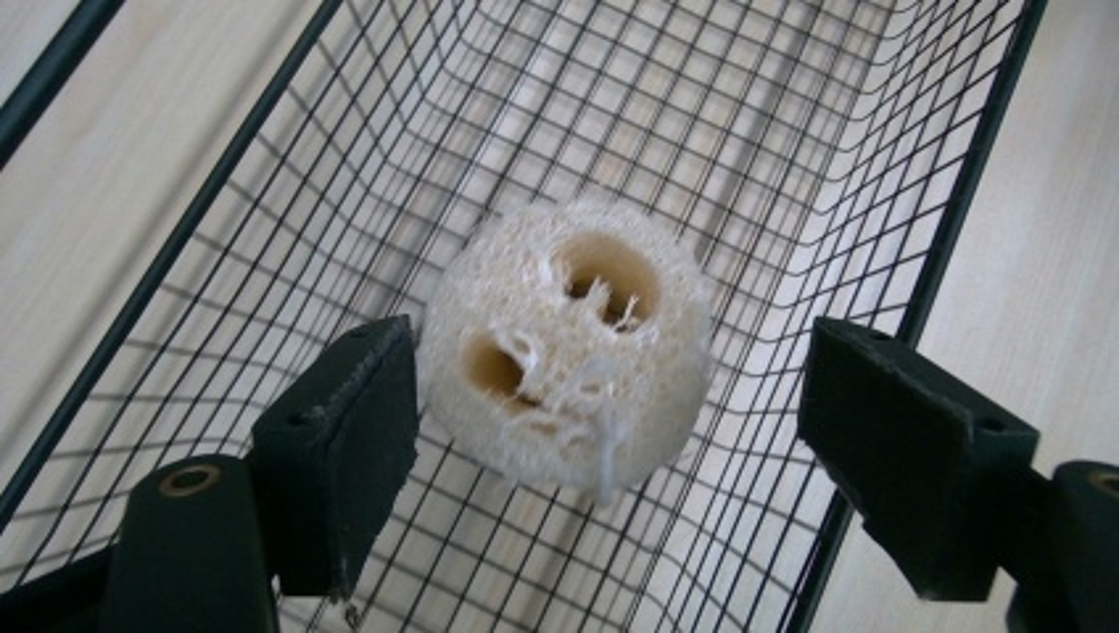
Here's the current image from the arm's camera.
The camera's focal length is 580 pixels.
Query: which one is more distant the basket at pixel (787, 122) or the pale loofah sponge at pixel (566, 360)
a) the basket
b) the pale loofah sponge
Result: a
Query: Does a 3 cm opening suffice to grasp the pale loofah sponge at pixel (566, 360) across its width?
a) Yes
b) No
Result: b
